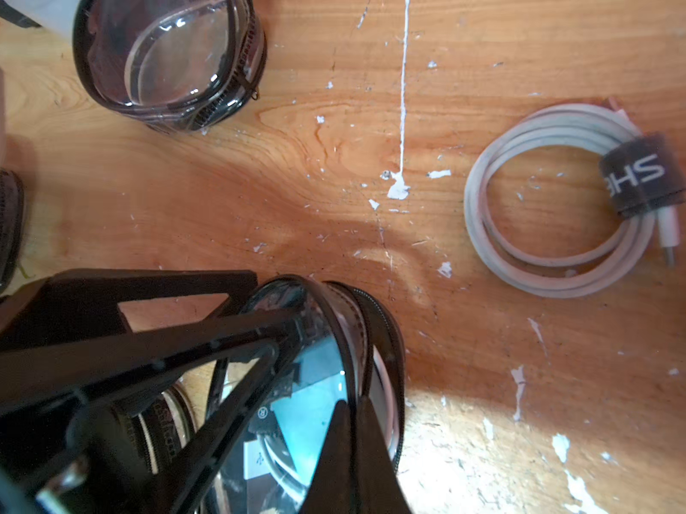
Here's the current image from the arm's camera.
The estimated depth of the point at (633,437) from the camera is 4 inches.
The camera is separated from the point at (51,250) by 9 inches.
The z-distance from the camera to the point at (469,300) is 5 inches.
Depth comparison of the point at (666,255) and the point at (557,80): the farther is the point at (557,80).
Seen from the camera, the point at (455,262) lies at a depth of 5 inches.
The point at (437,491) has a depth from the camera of 5 inches.
